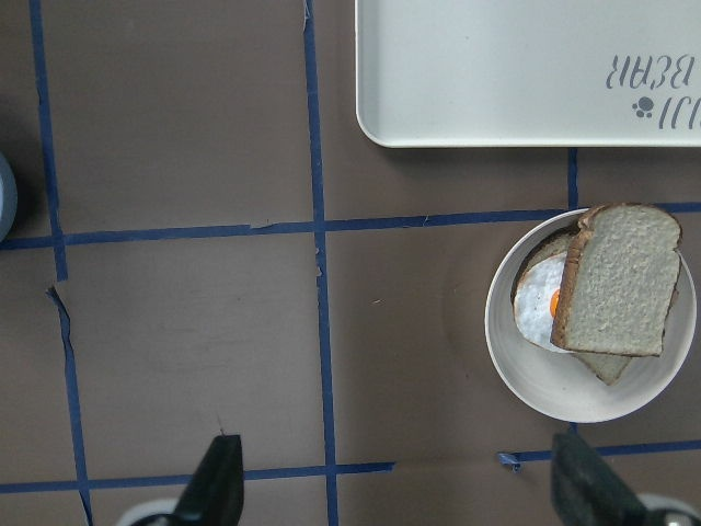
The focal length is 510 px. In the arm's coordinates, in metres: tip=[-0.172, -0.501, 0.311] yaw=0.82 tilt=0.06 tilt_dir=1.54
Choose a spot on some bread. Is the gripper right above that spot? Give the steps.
Bread: pixel (621, 265)
Where the gripper would land: (353, 301)
Gap right in the picture ≈ 0.235 m
Gap up in the picture ≈ 0.031 m
Picture right, in the arm's axes = (cos(yaw), sin(yaw)) = (cos(0.82), sin(0.82)) = (0.682, 0.731)
Picture up, in the arm's axes = (-sin(yaw), cos(yaw)) = (-0.731, 0.682)
Move = gap right × picture right + gap up × picture up = 0.235 × (0.682, 0.731) + 0.031 × (-0.731, 0.682) = (0.138, 0.193) m
Target = tip + move = (-0.172, -0.501) + (0.138, 0.193) = (-0.034, -0.308) m
Length of the move = √(0.138² + 0.193²) = 0.237 m
Lined up (within 0.02 m)? 0.237 ≥ 0.02, so no
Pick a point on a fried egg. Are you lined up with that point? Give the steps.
Fried egg: pixel (537, 298)
Where the gripper would land: (353, 301)
Gap right in the picture ≈ 0.168 m
Gap up in the picture ≈ 0.001 m
Picture right, in the arm's axes = (cos(yaw), sin(yaw)) = (cos(0.82), sin(0.82)) = (0.682, 0.731)
Picture up, in the arm's axes = (-sin(yaw), cos(yaw)) = (-0.731, 0.682)
Move = gap right × picture right + gap up × picture up = 0.168 × (0.682, 0.731) + 0.001 × (-0.731, 0.682) = (0.114, 0.123) m
Target = tip + move = (-0.172, -0.501) + (0.114, 0.123) = (-0.058, -0.378) m
Length of the move = √(0.114² + 0.123²) = 0.168 m
Lined up (within 0.02 m)? 0.168 ≥ 0.02, so no
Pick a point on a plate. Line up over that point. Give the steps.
Plate: pixel (555, 384)
Where the gripper would land: (353, 301)
Gap right in the picture ≈ 0.194 m
Gap up in the picture ≈ -0.087 m
Picture right, in the arm's axes = (cos(yaw), sin(yaw)) = (cos(0.82), sin(0.82)) = (0.682, 0.731)
Picture up, in the arm's axes = (-sin(yaw), cos(yaw)) = (-0.731, 0.682)
Move = gap right × picture right + gap up × picture up = 0.194 × (0.682, 0.731) + (-0.087) × (-0.731, 0.682) = (0.196, 0.082) m
Target = tip + move = (-0.172, -0.501) + (0.196, 0.082) = (0.024, -0.419) m
Length of the move = √(0.196² + 0.082²) = 0.212 m
Lined up already (within 0.02 m)? 0.212 ≥ 0.02, so no
